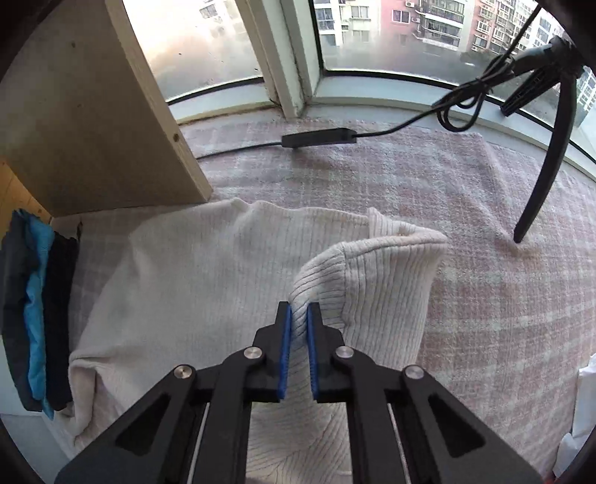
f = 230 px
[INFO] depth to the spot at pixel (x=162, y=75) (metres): 0.211
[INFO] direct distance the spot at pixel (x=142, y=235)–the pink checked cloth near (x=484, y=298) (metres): 0.306
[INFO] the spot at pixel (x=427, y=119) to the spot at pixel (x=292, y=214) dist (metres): 0.179
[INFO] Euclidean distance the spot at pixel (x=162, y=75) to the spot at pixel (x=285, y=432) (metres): 0.411
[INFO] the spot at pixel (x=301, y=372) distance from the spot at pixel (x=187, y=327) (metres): 0.104
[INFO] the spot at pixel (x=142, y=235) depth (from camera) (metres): 0.188
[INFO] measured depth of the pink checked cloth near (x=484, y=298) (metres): 0.126
